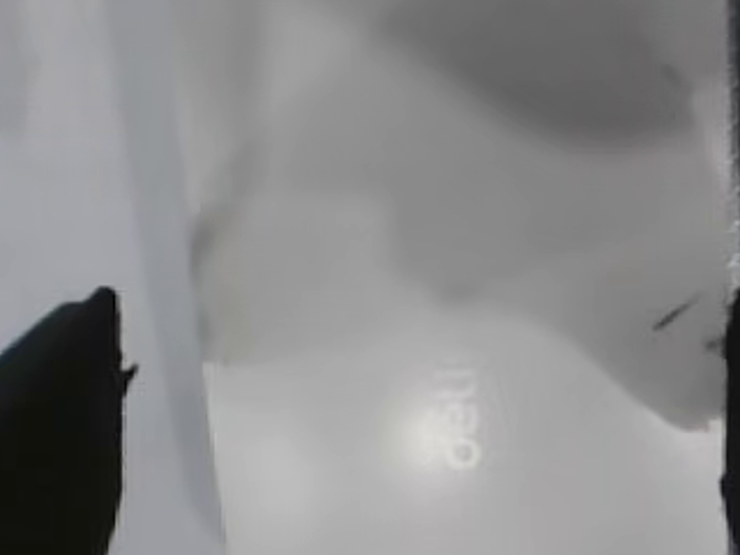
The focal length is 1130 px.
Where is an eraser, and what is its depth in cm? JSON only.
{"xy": [459, 245], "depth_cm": 13.1}
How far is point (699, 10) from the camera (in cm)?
12.5
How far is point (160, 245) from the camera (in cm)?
17.0
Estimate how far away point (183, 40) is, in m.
0.131
